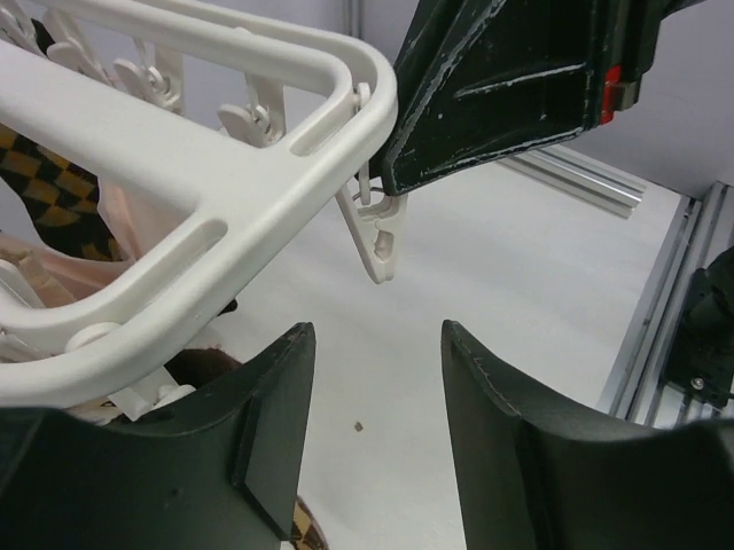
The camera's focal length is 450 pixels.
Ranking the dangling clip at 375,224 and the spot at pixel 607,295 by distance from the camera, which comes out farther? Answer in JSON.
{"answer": "spot at pixel 607,295"}

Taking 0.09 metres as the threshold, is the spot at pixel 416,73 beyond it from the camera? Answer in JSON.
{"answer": true}

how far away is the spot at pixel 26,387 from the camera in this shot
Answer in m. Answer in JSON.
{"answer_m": 0.085}

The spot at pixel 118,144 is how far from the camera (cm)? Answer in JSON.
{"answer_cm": 12.1}

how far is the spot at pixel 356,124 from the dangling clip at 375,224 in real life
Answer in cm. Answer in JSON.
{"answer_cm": 4.6}

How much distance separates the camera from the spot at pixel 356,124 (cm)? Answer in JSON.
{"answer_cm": 11.6}

